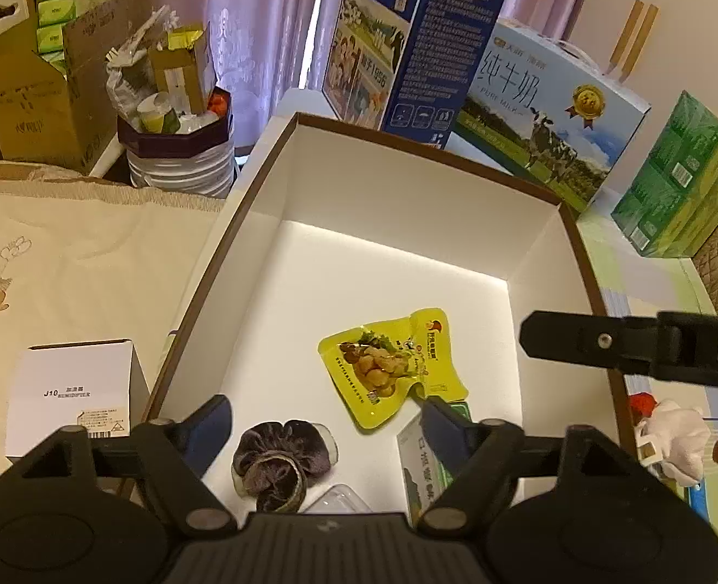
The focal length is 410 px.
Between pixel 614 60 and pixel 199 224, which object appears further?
pixel 614 60

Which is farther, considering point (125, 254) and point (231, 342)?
point (125, 254)

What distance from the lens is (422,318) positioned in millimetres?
331

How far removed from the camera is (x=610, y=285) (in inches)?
18.47

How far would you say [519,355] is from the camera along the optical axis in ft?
1.144

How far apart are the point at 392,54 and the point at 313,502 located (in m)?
0.412

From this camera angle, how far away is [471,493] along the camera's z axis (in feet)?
0.221

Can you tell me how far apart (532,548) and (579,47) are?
1.449 meters

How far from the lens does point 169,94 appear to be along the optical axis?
79.6 cm

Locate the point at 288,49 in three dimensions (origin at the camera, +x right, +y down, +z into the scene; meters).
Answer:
(-0.237, -0.868, 1.251)

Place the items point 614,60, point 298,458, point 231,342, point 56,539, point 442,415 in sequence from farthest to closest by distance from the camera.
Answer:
point 614,60 → point 231,342 → point 298,458 → point 442,415 → point 56,539

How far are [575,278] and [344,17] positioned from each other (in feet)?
1.459

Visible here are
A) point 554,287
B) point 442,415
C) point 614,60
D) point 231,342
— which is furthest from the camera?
point 614,60

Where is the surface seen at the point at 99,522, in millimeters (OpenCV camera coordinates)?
(-42, 38, 49)

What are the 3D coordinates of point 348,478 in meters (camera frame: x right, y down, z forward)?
(-0.006, 0.125, 0.253)

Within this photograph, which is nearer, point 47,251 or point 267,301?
point 267,301

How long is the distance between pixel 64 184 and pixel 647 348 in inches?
39.70

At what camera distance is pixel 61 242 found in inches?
24.75

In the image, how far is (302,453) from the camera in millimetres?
220

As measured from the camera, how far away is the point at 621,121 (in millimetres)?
410

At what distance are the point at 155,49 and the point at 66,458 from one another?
3.205 feet

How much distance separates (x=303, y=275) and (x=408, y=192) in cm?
11.7

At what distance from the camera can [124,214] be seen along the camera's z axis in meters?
0.706
